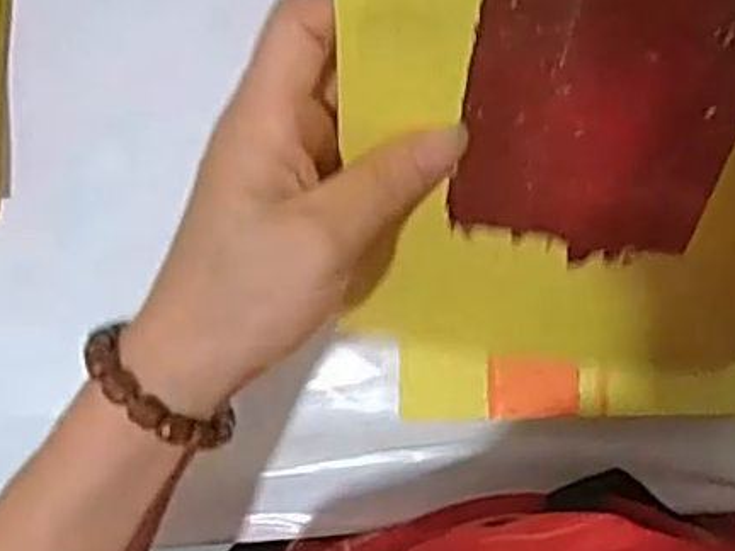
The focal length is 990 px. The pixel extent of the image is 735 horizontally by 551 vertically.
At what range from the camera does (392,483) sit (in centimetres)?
46.1

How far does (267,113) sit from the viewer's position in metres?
0.282

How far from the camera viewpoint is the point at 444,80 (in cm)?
29.0

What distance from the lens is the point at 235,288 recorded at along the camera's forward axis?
281mm

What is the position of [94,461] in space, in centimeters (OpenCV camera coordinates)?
(-7.3, 5.1, 29.9)

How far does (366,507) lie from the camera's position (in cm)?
46.5

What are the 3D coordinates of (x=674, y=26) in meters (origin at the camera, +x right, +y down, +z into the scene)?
(0.085, -0.069, 0.261)

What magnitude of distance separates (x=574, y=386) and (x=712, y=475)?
9.2 centimetres

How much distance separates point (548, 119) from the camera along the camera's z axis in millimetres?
296

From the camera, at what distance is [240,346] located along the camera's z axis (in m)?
0.291

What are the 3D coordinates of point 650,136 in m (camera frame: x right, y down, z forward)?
(0.088, -0.043, 0.296)

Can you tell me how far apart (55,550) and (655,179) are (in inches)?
8.10

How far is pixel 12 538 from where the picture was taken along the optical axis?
29.8 cm

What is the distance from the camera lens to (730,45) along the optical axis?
0.862 feet

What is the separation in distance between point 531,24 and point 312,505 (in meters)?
0.268
